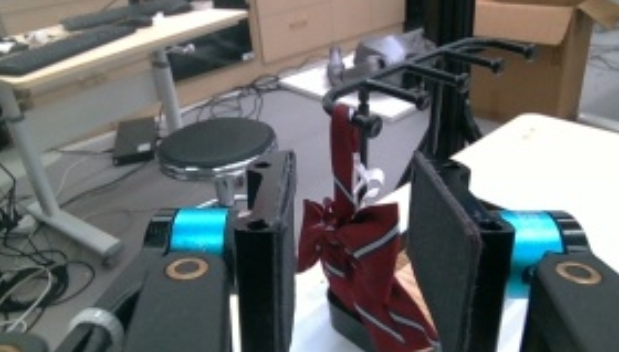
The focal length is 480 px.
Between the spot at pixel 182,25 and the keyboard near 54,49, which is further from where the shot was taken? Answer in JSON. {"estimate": "spot at pixel 182,25"}
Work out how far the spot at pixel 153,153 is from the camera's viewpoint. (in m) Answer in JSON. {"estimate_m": 2.10}
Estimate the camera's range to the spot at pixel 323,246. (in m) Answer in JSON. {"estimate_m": 0.33}
